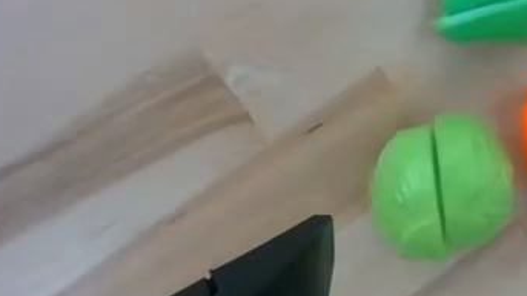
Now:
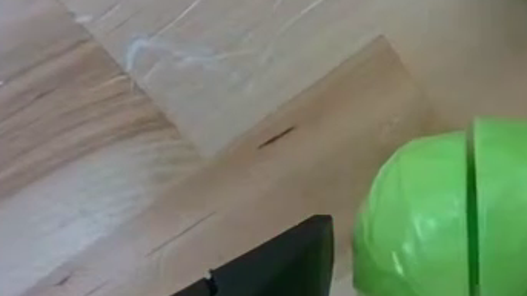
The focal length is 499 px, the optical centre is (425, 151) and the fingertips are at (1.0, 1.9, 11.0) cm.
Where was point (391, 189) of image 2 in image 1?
[390, 157]
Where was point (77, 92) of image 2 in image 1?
[198, 99]
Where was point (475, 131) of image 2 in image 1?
[435, 123]
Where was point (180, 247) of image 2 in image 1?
[252, 196]
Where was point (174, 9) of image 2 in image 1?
[260, 50]
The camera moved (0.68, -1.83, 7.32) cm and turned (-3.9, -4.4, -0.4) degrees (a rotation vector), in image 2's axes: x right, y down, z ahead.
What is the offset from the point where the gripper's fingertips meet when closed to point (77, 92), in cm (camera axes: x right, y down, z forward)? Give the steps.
In image 1: (198, 99)
Lens distortion: small
With the camera's turn undone = (198, 99) rotated by (3.9, 4.4, 0.4) degrees = (241, 65)
Shift in x = 241 - 77 = 164 px
Pixels from centre = 241 - 425 = -184 px
Depth = (focal length · move right - pixels from centre · move ahead) / shift = (499 · 0.68 - (-184) · 7.32) / 164 = (339.32 - (-1346.88)) / 164 = 1686.2 / 164 = 10.3 cm
Right of the camera = (x - centre x) · depth / focal length = (77 - 425) · 10.3 / 499 = -7.2 cm
Down from the camera = (y - centre y) · depth / focal length = (92 - 151) · 10.3 / 499 = -1.2 cm
Offset = (right, down, depth) - fingertips = (-7.2, -1.2, 10.3) - (1.0, 1.9, 11.0) = (-8.2, -3.1, -0.7) cm
Between the fingers? no
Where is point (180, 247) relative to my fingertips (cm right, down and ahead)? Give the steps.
In image 1: (252, 196)
Lens distortion: small
With the camera's turn undone = (252, 196) rotated by (3.9, 4.4, 0.4) degrees = (294, 160)
Shift in x = 294 - 180 = 114 px
Pixels from centre = 294 - 425 = -131 px
Depth = (focal length · move right - pixels from centre · move ahead) / shift = (499 · 0.68 - (-131) · 7.32) / 114 = (339.32 - (-958.92)) / 114 = 1298.24 / 114 = 11.4 cm
Right of the camera = (x - centre x) · depth / focal length = (180 - 425) · 11.4 / 499 = -5.6 cm
Down from the camera = (y - centre y) · depth / focal length = (247 - 151) · 11.4 / 499 = 2.2 cm
Offset = (right, down, depth) - fingertips = (-5.6, 2.2, 11.4) - (1.0, 1.9, 11.0) = (-6.6, 0.3, 0.4) cm
Between the fingers? no
